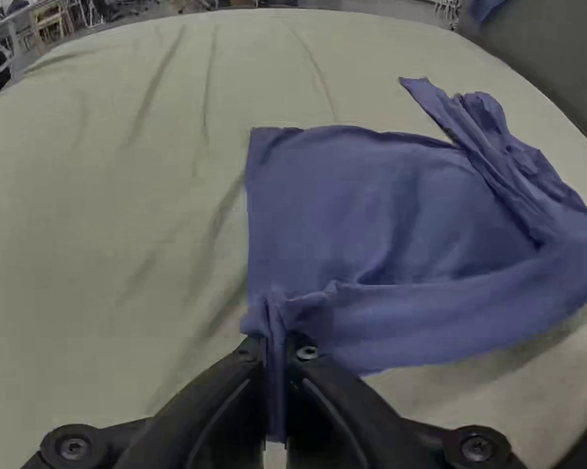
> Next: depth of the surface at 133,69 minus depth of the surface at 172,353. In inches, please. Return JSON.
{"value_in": 11.6}
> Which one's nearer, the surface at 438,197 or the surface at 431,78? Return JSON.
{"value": "surface at 438,197"}
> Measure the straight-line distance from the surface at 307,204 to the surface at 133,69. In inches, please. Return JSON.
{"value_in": 22.2}
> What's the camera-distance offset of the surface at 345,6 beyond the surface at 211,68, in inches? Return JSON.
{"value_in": 111.4}
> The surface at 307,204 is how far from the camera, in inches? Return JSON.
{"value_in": 11.5}
